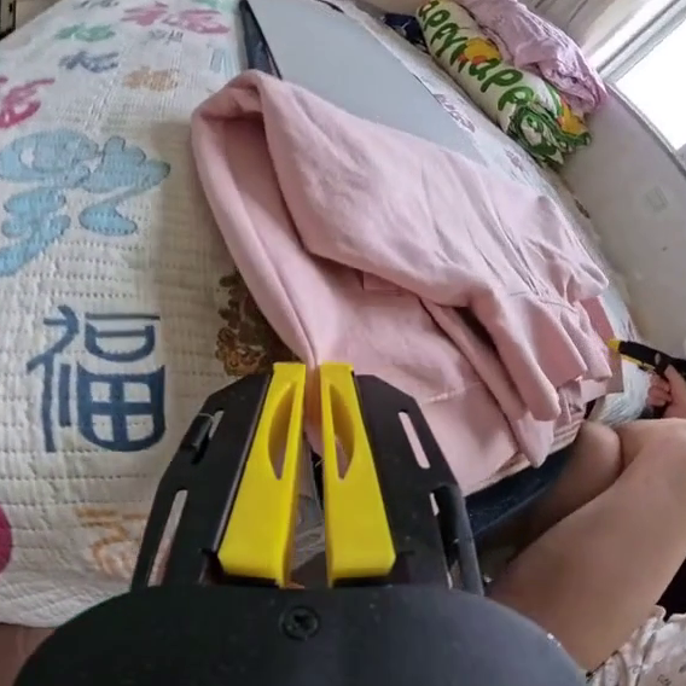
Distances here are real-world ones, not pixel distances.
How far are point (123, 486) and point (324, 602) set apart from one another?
0.172 m

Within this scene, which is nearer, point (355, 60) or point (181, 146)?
point (181, 146)

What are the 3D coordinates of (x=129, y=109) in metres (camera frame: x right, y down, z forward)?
(-0.232, -0.268, 0.281)

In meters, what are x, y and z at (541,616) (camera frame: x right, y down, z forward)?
(0.234, 0.302, 0.270)

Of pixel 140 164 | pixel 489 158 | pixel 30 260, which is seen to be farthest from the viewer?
pixel 489 158

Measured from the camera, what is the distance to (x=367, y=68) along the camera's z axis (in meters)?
0.624

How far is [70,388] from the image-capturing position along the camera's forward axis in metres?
0.160

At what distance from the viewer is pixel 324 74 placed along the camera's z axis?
0.481 metres

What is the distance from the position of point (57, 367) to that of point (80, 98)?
0.334 metres

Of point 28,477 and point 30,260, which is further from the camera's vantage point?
point 30,260

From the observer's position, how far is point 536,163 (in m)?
1.338

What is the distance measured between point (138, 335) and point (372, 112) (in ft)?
1.641

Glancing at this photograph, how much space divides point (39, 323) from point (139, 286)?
0.076 m

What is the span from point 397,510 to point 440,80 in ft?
5.283

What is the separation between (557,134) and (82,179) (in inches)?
74.96

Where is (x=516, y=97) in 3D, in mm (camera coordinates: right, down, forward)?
(760, -1042, 1131)

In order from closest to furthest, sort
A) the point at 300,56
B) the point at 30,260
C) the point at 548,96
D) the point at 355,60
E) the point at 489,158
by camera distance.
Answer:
the point at 30,260 < the point at 300,56 < the point at 355,60 < the point at 489,158 < the point at 548,96

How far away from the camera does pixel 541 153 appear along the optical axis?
4.612 feet

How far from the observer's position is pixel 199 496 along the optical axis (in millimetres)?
69

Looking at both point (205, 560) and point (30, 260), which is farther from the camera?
point (30, 260)

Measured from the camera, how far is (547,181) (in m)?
1.261

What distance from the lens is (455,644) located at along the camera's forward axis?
4.0 centimetres

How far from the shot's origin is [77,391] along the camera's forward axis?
0.162 meters
